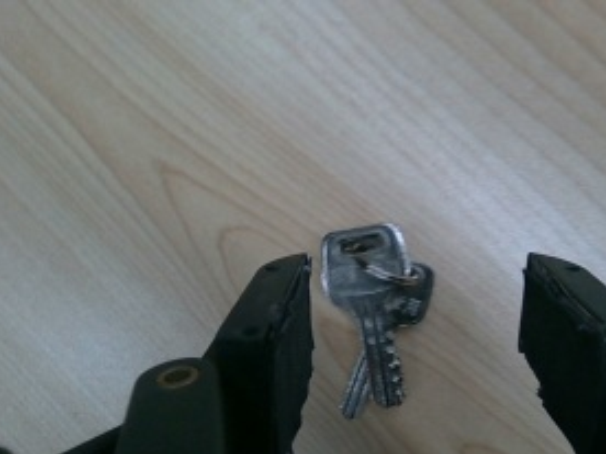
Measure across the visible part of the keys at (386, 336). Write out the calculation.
Physical size: about 5.3 cm
Endpoints: (369, 225), (397, 403)
Apparent size = sqrt((397 - 369)^2 + (403 - 225)^2) = 180 px
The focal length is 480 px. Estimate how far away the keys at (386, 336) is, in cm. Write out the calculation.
Distance from the camera = focal length * physical size / apparent size = 480 * 5.3 / 180 = 14.1 cm
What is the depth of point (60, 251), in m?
0.152
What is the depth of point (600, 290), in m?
0.086
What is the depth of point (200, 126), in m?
0.153
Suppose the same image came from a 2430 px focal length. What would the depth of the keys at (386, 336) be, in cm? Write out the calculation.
Distance from the camera = focal length * physical size / apparent size = 2430 * 5.3 / 180 = 71.5 cm
